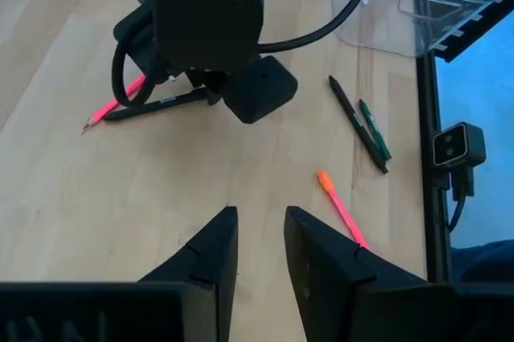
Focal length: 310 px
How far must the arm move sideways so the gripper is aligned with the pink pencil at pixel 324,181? 9.4 cm right.
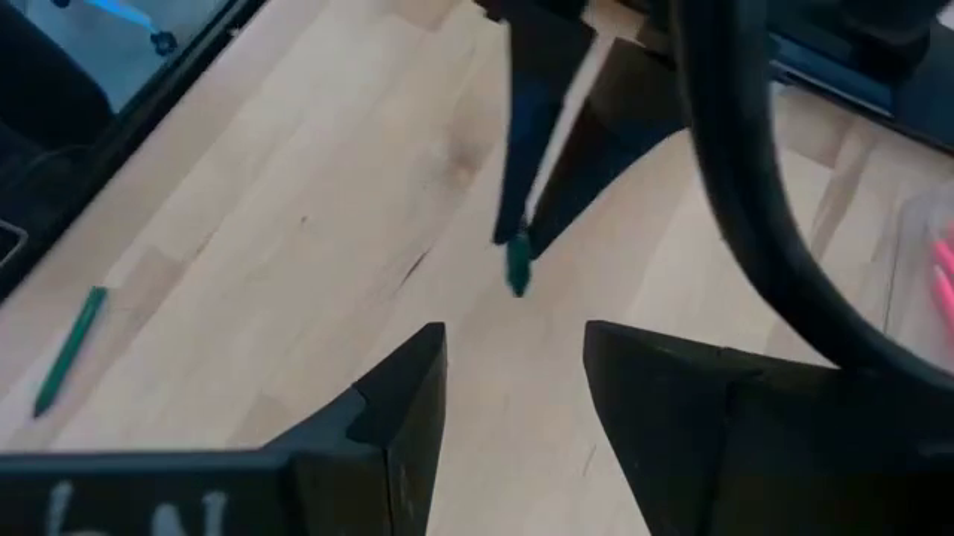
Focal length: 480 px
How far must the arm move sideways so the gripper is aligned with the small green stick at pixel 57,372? 29.0 cm left.
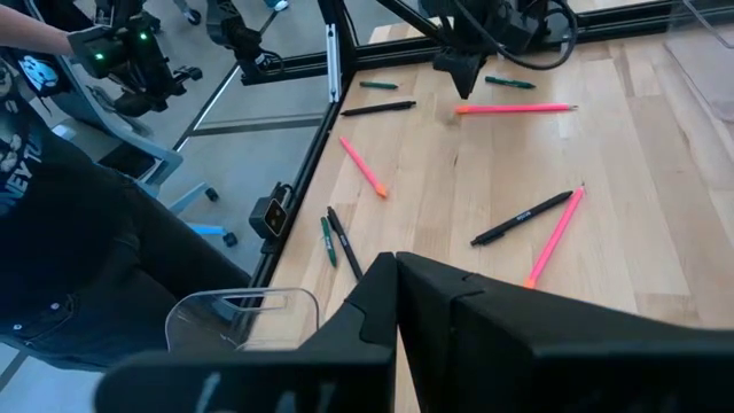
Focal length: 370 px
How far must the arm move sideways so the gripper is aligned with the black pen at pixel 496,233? 14.7 cm right.
